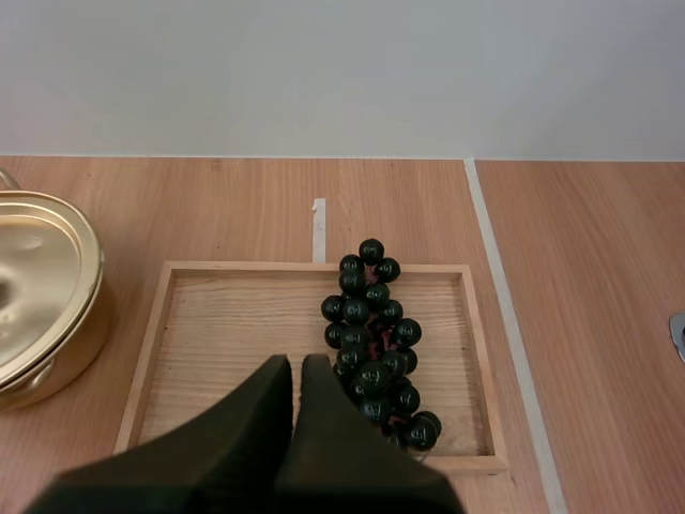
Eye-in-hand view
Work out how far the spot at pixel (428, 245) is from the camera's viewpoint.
0.399 m.

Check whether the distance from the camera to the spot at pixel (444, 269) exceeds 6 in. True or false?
True.

